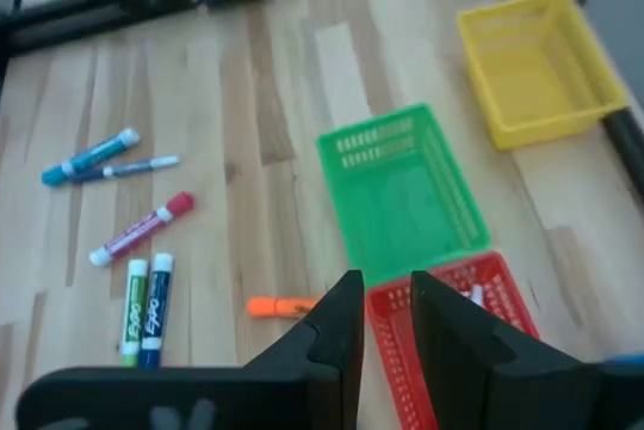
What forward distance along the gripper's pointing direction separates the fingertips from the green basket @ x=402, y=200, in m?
0.278 m
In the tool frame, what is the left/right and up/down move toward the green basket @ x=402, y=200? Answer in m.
right 0.042 m, down 0.066 m
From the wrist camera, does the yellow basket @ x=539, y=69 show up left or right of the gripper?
right
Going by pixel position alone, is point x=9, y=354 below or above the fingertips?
below
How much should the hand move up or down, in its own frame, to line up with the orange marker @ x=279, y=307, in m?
down 0.147 m
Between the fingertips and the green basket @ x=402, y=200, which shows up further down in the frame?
the fingertips
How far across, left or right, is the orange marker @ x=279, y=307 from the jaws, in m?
left 0.076 m
